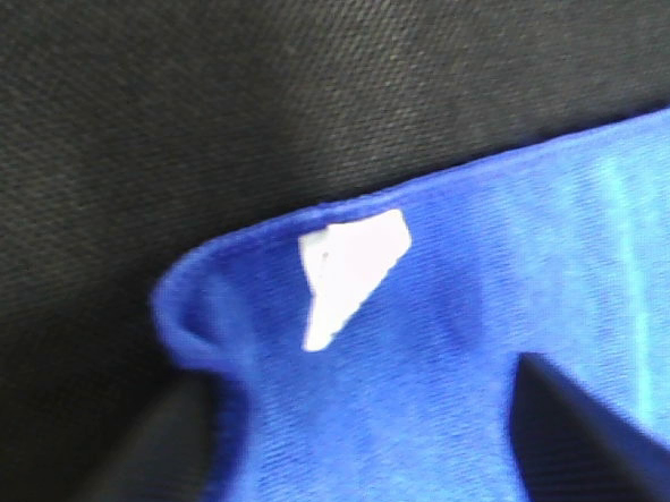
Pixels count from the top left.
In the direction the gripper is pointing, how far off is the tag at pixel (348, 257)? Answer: About 1.6 centimetres.
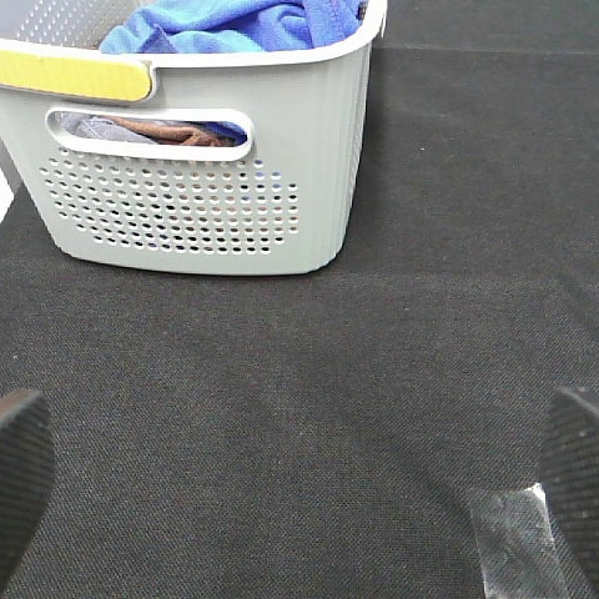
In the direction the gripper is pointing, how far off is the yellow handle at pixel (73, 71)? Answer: About 24.4 centimetres.
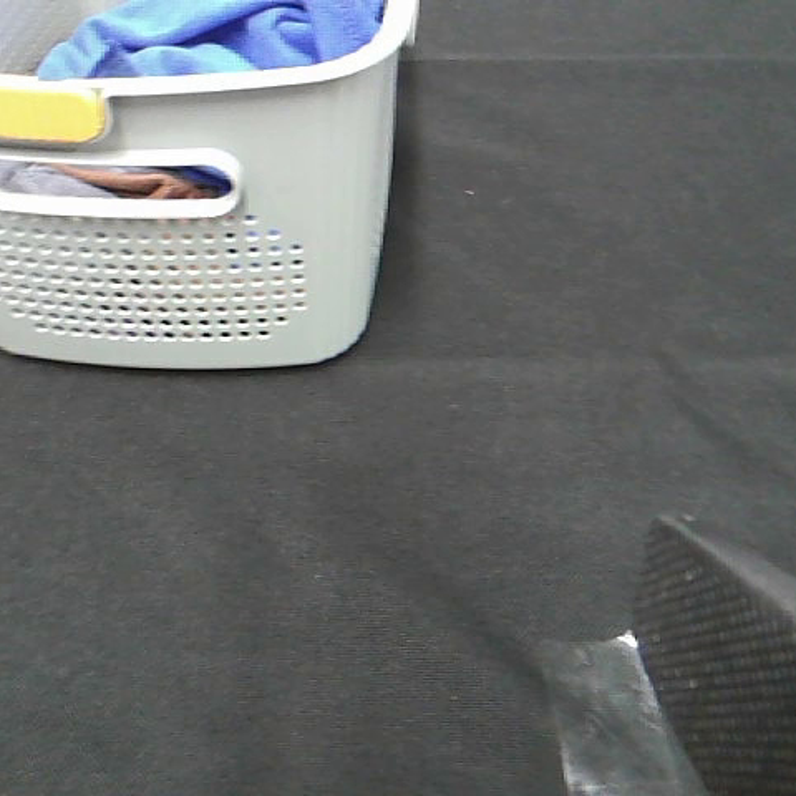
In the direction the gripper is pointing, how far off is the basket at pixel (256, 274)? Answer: About 29.3 centimetres.
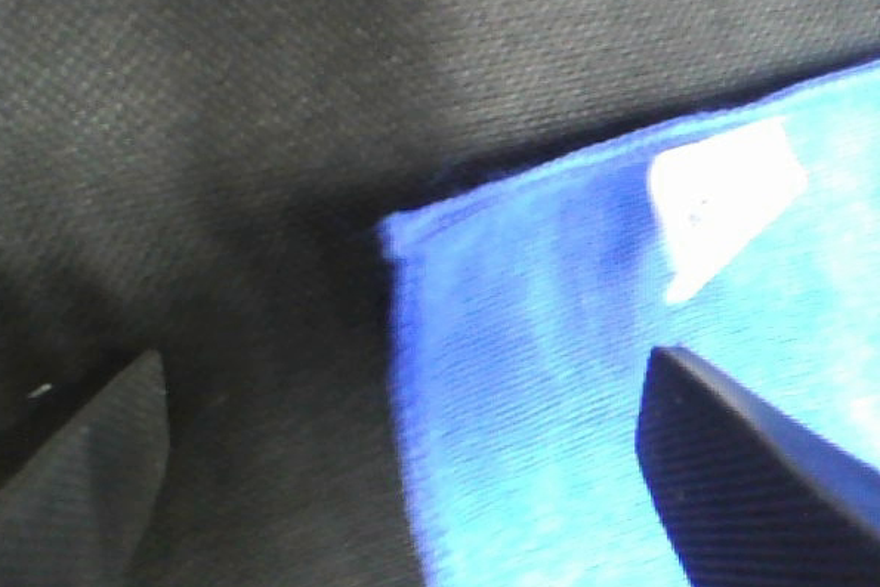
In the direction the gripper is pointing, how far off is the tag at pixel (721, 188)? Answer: About 2.4 centimetres.
